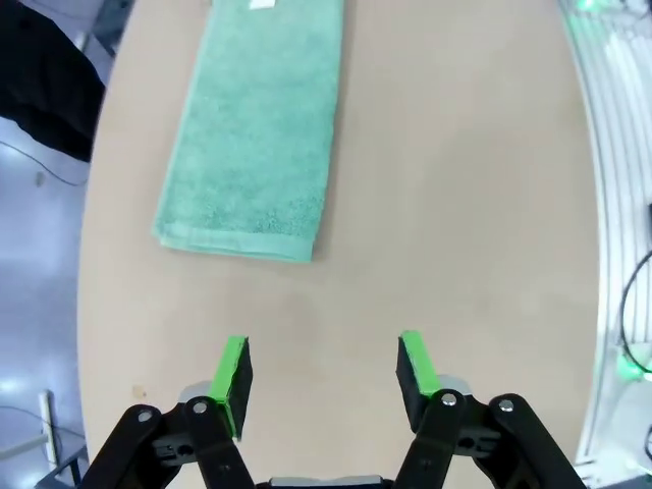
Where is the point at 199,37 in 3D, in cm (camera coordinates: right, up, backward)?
(-15.9, 27.0, -39.5)

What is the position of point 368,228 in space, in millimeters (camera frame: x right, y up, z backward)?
(41, 21, -347)

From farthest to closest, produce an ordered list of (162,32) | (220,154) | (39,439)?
1. (39,439)
2. (162,32)
3. (220,154)

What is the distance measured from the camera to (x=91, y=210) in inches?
15.66

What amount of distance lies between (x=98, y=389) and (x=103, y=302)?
11.3cm

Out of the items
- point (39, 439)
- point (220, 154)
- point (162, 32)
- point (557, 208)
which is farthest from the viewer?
point (39, 439)

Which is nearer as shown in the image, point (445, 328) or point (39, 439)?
point (445, 328)

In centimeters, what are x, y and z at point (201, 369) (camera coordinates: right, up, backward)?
(-12.9, -12.4, -35.9)

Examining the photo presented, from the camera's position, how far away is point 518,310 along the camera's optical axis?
12.54 inches

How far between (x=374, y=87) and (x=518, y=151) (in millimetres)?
162

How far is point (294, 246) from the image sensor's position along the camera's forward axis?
343mm

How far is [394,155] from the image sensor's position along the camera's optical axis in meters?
0.35

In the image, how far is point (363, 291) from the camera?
342 mm

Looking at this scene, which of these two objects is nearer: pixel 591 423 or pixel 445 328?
pixel 445 328

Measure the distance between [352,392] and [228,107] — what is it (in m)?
0.32

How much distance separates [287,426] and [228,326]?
0.384 feet

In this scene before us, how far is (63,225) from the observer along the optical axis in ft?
4.68

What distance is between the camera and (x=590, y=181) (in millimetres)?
316

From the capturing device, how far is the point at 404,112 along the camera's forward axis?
0.35 metres

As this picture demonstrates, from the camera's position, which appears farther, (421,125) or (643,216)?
(643,216)

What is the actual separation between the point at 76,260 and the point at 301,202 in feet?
4.97

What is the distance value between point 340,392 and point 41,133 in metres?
1.11

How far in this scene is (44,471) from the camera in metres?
1.34
